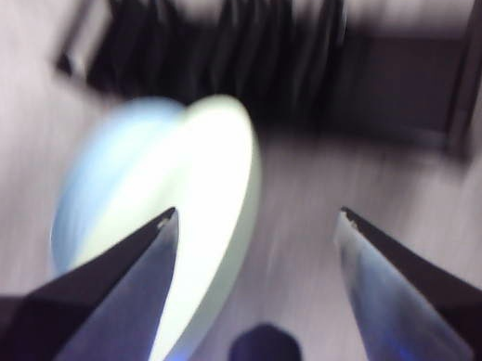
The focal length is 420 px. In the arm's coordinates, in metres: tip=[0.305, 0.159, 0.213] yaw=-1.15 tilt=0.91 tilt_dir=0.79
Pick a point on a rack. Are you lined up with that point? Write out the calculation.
Rack: at (401, 91)
Where the gripper would land if lowered vertically: (375, 288)
Offset right in the picture: about 0.041 m
Offset up in the picture: about 0.148 m
Picture right, in the arm's axes = (cos(yaw), sin(yaw)) = (cos(-1.15), sin(-1.15)) = (0.408, -0.913)
Picture up, in the arm's axes = (-sin(yaw), cos(yaw)) = (0.913, 0.408)
Move = offset right * picture right + offset up * picture up = 0.041 * (0.408, -0.913) + 0.148 * (0.913, 0.408) = (0.152, 0.023) m
Goal = tip + move = (0.305, 0.159) + (0.152, 0.023) = (0.457, 0.182) m
Length of the move = sqrt(0.152^2 + 0.023^2) = 0.154 m
Lined up (within 0.02 m)? 0.154 >= 0.02, so no
